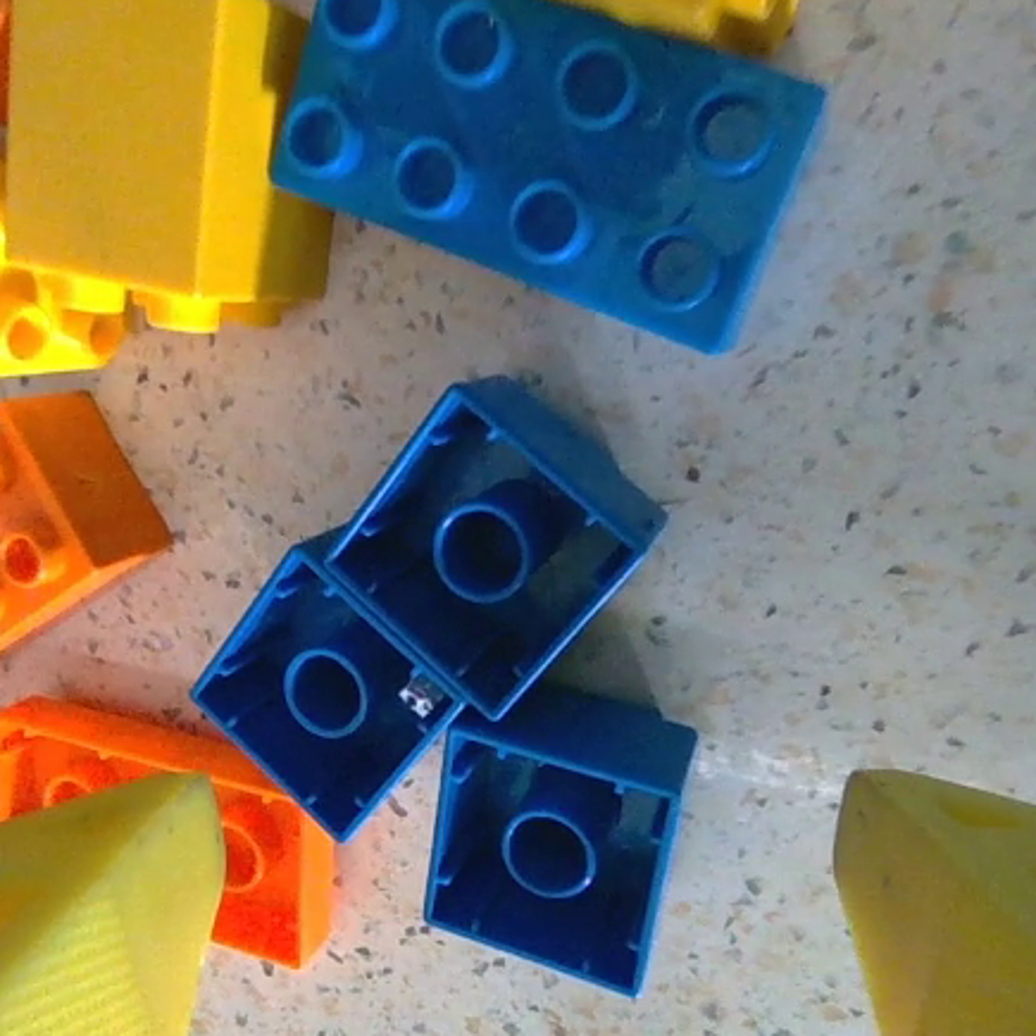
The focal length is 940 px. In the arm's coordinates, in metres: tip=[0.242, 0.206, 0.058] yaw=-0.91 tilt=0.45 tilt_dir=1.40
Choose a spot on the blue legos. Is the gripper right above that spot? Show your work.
Blue legos: at (487, 537)
Spot straight below the gripper: (627, 664)
Gap right in the picture: about -0.015 m
Gap up in the picture: about 0.022 m
Picture right, in the arm's axes = (cos(yaw), sin(yaw)) = (cos(-0.91), sin(-0.91)) = (0.614, -0.790)
Picture up, in the arm's axes = (-sin(yaw), cos(yaw)) = (0.790, 0.614)
Move = gap right * picture right + gap up * picture up = -0.015 * (0.614, -0.790) + 0.022 * (0.790, 0.614) = (0.008, 0.025) m
Target = tip + move = (0.242, 0.206) + (0.008, 0.025) = (0.250, 0.231) m
Distance to move = sqrt(0.008^2 + 0.025^2) = 0.026 m
Lined up (within 0.02 m)? 0.026 >= 0.02, so no
